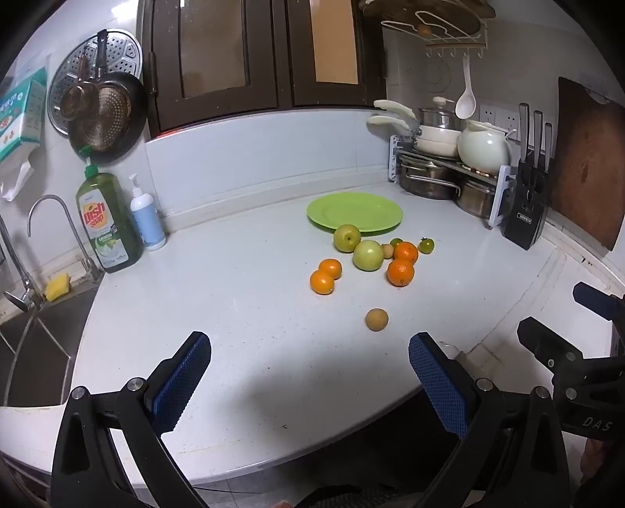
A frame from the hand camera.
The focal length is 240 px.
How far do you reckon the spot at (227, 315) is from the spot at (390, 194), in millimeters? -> My estimate is 586 millimeters.
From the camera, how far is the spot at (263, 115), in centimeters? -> Its depth is about 52.2 centimeters.
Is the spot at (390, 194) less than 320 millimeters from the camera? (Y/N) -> N
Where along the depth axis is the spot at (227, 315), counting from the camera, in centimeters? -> I'd say 31.8 centimeters.
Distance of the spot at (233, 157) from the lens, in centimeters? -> That's 55.1 centimeters.
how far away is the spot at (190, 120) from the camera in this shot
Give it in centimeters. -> Around 49.8 centimeters.
